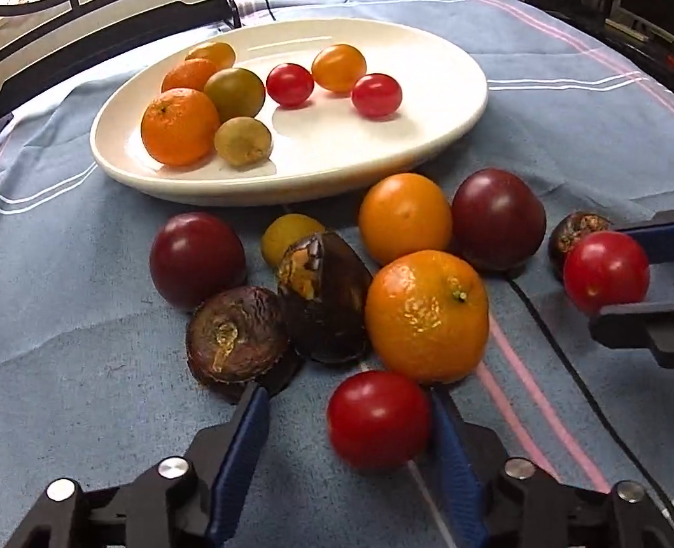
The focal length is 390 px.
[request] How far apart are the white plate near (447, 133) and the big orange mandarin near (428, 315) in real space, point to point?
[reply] Roughly 9.8 cm.
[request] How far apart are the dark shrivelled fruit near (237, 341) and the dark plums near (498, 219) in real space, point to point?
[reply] Roughly 10.4 cm.
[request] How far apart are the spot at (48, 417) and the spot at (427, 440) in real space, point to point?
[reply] Roughly 14.8 cm.
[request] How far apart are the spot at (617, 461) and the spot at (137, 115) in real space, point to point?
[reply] Roughly 33.2 cm.
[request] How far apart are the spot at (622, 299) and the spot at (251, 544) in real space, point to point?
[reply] Roughly 13.7 cm.
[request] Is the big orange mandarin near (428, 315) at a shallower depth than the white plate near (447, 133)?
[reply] Yes.
